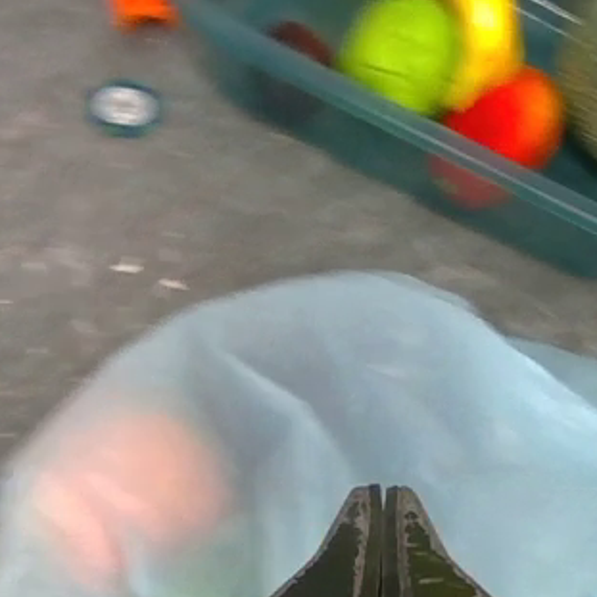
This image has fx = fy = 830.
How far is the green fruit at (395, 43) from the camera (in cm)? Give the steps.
True size ≈ 6.0 cm
Opposite edges: (354, 25), (454, 69)
Size in the image = √((454 - 354)² + (69 - 25)²) = 109 px
Depth = focal length · true size / size in the image = 830 · 6.0 / 109 = 45.7 cm
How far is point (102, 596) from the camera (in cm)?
29.1
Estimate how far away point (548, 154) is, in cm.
51.4
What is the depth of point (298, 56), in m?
0.401
